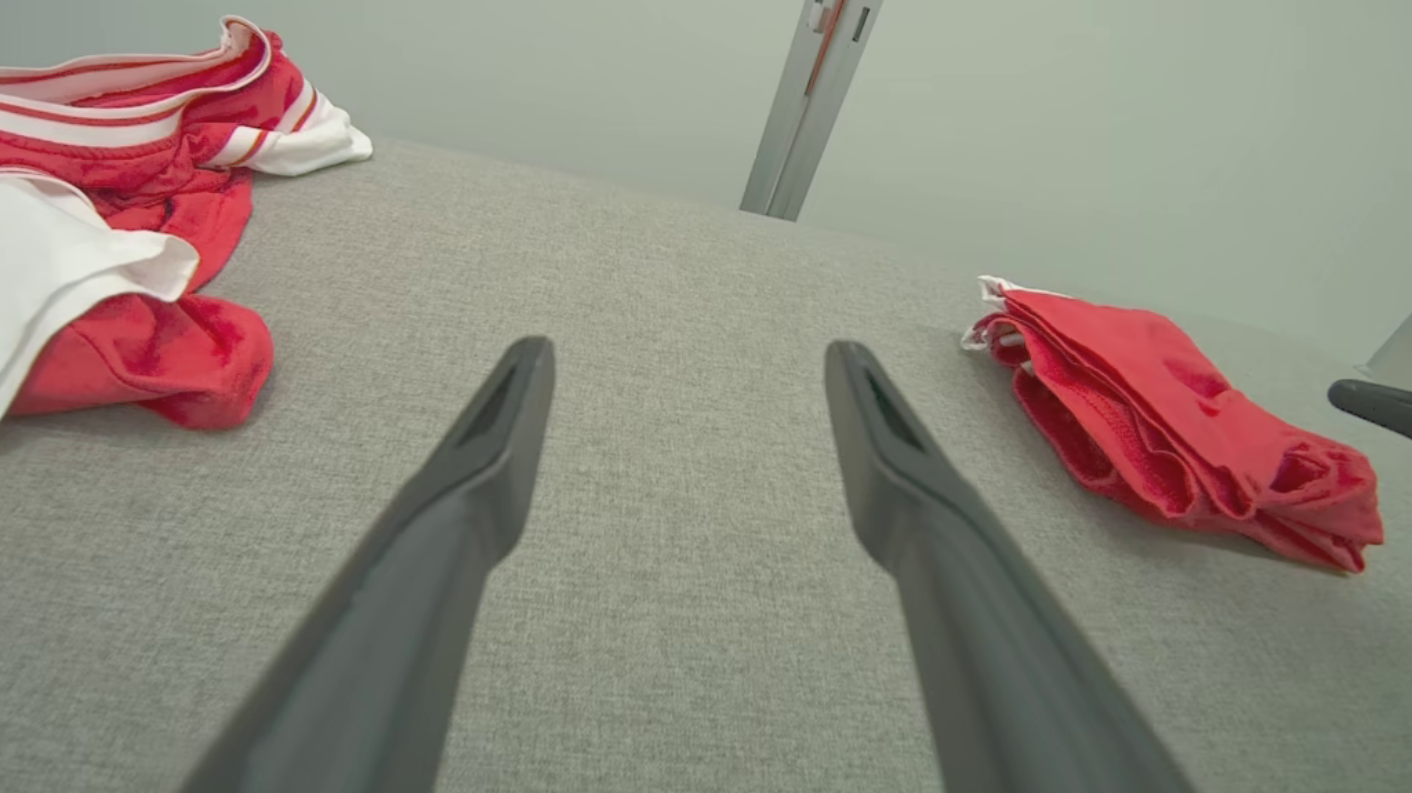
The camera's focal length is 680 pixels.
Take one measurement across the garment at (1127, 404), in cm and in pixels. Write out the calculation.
Real span: about 20.5 cm
Opposite edges: (994, 311), (1363, 569)
Apparent span = sqrt((1363 - 994)^2 + (569 - 311)^2) = 450 px
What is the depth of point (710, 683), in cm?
19.6
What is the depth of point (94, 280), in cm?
20.6
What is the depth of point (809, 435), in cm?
28.6
